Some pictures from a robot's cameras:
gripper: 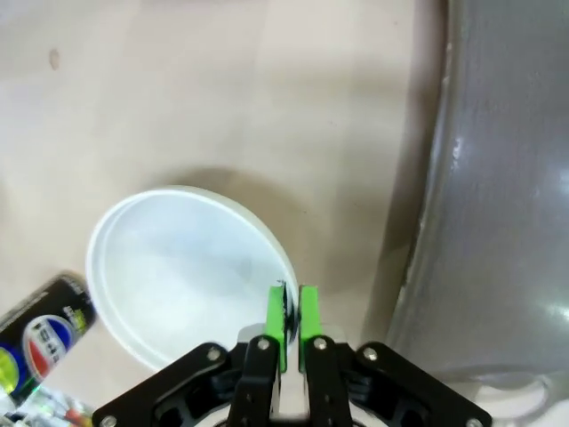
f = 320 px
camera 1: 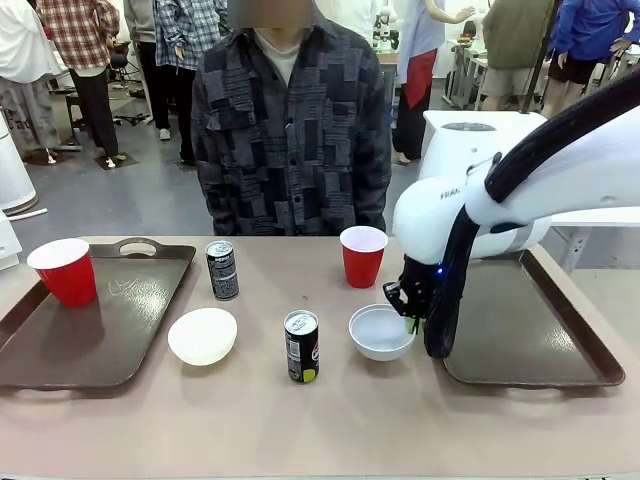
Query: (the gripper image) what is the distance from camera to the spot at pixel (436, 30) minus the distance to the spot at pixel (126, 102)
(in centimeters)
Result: Something like -3.2 centimetres.
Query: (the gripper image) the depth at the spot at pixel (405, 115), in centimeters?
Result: The depth is 15.2 centimetres.
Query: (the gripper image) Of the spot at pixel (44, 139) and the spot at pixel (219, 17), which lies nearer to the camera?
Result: The spot at pixel (219, 17).
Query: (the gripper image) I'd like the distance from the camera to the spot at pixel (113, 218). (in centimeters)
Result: I'd estimate 14.7 centimetres.
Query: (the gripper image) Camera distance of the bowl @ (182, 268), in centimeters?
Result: That's 16.8 centimetres.
